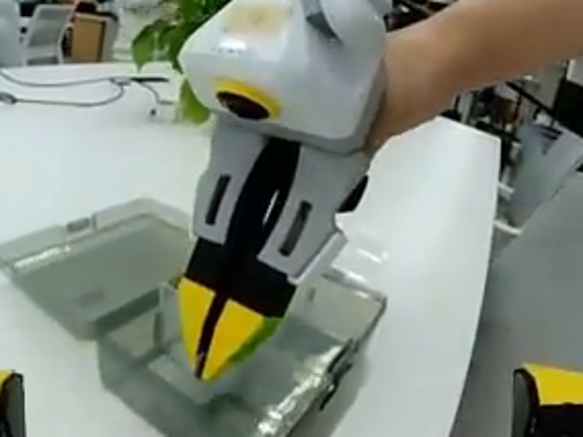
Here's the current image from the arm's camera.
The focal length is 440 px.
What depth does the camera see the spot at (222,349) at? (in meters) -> 0.192 meters
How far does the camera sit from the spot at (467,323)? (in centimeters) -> 36.9 centimeters
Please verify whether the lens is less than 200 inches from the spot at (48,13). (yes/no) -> yes
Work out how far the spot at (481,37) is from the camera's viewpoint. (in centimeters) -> 21.1 centimeters
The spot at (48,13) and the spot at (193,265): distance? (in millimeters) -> 2921 millimeters
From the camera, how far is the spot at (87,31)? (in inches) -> 149.5 inches
